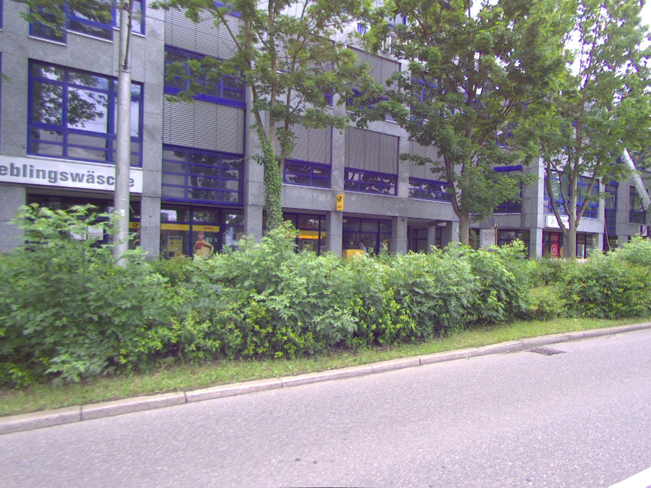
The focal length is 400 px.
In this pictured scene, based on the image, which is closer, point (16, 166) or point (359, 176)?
point (16, 166)

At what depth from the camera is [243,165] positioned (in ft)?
52.5

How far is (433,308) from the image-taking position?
6.86 m

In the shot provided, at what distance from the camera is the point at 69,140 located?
1268 cm

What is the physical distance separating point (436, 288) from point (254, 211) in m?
10.1

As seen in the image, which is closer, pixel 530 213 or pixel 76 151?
pixel 76 151

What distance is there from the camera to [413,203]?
1980 cm

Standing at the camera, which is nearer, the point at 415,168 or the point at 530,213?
the point at 415,168

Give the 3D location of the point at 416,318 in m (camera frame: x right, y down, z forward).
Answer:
(1.56, 1.22, 6.82)

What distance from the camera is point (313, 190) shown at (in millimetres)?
16912

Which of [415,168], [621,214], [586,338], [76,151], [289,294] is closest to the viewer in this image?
[289,294]

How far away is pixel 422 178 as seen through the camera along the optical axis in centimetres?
2025

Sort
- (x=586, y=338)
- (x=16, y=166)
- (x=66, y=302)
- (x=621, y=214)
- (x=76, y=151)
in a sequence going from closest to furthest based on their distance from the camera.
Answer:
(x=66, y=302)
(x=586, y=338)
(x=16, y=166)
(x=76, y=151)
(x=621, y=214)

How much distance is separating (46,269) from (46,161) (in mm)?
9848

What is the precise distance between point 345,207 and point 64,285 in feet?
46.2

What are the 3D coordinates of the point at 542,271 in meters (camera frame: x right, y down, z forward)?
(9.38, 1.16, 17.25)

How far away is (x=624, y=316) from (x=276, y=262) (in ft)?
27.3

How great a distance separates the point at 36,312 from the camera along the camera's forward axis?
4.21 metres

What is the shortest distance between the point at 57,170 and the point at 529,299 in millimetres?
13330

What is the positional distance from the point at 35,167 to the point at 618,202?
36.5 m

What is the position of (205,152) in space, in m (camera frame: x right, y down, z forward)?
(-4.55, -3.34, 15.28)

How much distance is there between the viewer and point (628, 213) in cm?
3152

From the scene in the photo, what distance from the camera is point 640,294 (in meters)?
9.54
